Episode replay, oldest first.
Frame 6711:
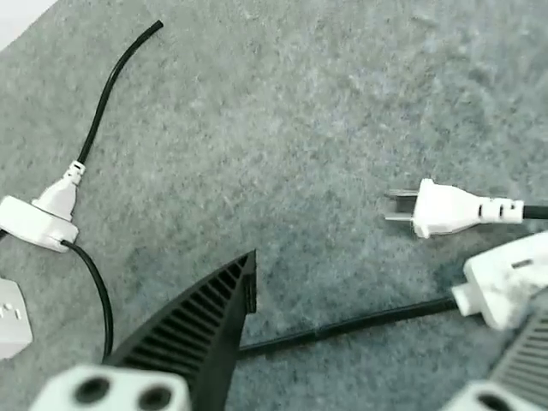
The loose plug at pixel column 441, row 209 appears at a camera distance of 159 mm.
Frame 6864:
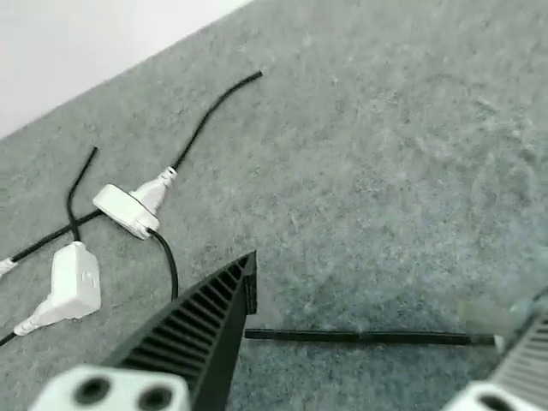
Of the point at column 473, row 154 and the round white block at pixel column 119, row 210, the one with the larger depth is the round white block at pixel column 119, row 210.
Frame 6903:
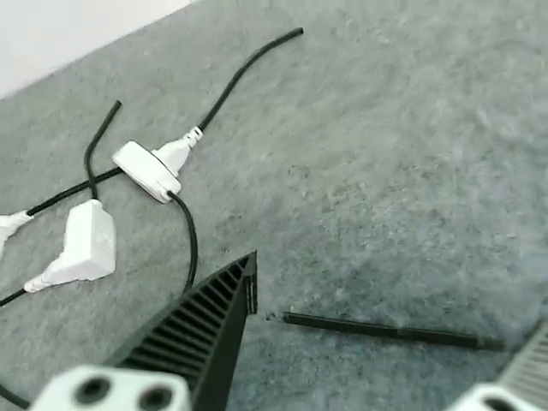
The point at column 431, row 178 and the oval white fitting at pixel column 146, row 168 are 179 mm apart.
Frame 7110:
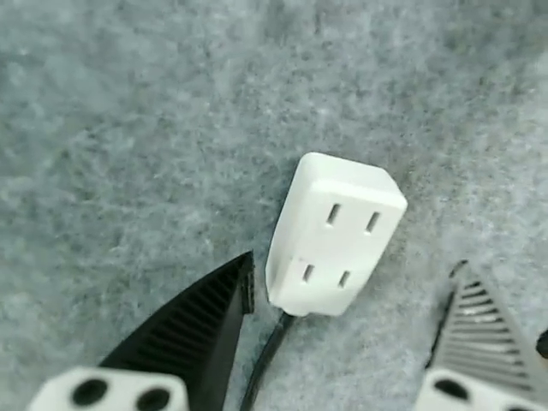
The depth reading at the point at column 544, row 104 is 119 mm.
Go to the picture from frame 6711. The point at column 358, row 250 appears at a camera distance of 179 mm.
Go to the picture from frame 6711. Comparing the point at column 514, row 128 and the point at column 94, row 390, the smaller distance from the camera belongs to the point at column 94, row 390.
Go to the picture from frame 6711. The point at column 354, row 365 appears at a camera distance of 166 mm.
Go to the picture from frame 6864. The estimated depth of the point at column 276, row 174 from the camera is 279 mm.
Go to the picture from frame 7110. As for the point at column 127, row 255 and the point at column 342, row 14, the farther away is the point at column 127, row 255.
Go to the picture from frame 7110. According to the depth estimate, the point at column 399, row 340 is 159 mm from the camera.
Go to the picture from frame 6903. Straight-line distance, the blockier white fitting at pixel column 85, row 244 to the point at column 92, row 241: 5 mm.
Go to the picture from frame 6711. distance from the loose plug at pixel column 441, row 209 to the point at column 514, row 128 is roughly 50 mm
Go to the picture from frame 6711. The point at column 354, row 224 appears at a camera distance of 184 mm.
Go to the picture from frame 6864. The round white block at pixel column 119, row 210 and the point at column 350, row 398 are 199 mm apart.
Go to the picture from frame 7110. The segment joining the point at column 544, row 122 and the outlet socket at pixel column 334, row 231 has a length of 77 mm.
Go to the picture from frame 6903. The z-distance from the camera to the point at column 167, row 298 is 236 mm.
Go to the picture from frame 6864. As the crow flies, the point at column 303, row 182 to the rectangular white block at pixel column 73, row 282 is 171 mm.
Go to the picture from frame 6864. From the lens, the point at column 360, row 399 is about 190 mm away.
